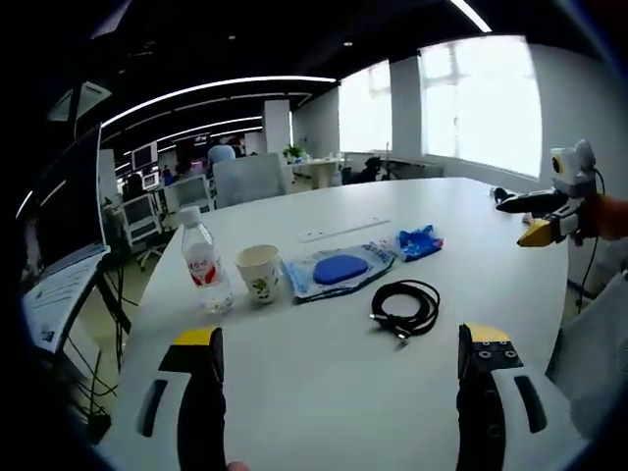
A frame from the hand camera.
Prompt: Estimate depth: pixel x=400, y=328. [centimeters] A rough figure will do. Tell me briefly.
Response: Along the camera's viewing axis, pixel x=400, y=328 is 26 cm out.

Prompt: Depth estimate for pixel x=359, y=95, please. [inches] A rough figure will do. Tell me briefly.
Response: The distance between the lens and pixel x=359, y=95 is 135 in.

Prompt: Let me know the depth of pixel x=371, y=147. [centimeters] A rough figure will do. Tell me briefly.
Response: The range from the camera to pixel x=371, y=147 is 361 cm.

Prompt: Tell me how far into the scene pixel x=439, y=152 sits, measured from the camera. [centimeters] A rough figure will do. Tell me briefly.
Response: Relative to the camera, pixel x=439, y=152 sits at a depth of 241 cm.

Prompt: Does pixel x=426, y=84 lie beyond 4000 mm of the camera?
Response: no

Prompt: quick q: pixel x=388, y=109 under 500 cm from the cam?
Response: yes

